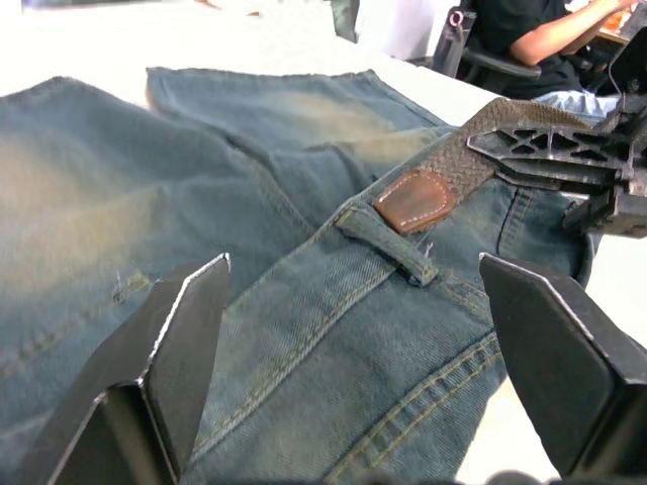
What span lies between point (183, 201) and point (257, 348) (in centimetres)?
11.2

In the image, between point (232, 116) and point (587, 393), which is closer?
point (587, 393)

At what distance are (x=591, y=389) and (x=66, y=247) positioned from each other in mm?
221

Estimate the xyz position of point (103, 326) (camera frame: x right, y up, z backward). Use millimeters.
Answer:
(-94, -39, -171)

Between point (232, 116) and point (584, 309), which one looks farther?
point (232, 116)

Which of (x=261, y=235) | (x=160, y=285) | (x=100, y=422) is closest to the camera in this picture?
(x=100, y=422)

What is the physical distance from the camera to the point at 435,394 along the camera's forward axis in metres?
0.159

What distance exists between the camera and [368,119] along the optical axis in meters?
0.395

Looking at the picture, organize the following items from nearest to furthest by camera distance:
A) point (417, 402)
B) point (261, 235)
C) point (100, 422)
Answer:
point (100, 422) → point (417, 402) → point (261, 235)

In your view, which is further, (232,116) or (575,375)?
(232,116)

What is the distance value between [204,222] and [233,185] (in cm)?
3.7

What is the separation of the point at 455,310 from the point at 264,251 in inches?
4.05

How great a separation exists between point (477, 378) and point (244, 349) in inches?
3.90

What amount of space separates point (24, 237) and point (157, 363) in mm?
186

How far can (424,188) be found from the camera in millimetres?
205

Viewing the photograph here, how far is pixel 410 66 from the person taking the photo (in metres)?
0.606

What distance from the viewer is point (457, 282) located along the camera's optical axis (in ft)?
0.664

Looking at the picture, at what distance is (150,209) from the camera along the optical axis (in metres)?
0.231

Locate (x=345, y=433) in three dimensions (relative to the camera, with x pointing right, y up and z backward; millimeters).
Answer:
(9, -74, -149)

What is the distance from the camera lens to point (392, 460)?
143 millimetres

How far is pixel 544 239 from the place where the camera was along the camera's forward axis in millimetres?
250

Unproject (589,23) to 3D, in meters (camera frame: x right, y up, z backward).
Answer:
(0.802, 0.636, -1.183)

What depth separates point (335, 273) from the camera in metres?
0.197
